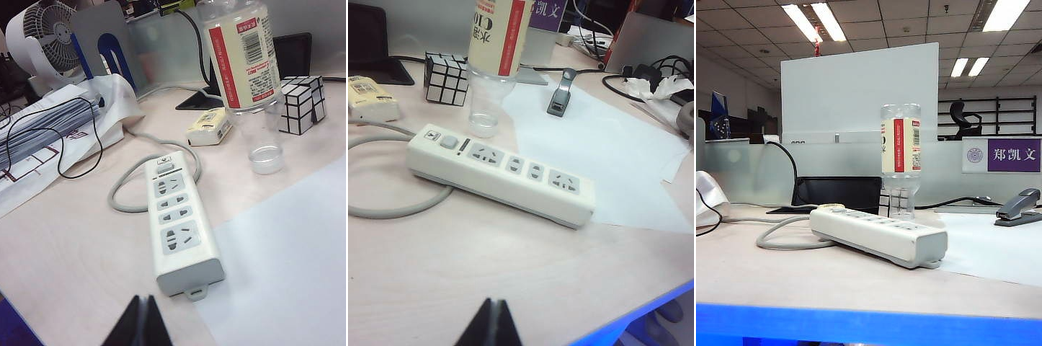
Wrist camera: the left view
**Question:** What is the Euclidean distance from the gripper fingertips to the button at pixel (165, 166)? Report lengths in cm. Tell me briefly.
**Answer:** 31.1 cm, roughly.

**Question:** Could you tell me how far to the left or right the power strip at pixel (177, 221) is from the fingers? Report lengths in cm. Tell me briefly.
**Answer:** Roughly 0.9 cm right for the power strip at pixel (177, 221).

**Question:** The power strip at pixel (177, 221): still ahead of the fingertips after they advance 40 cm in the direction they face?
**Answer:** nope

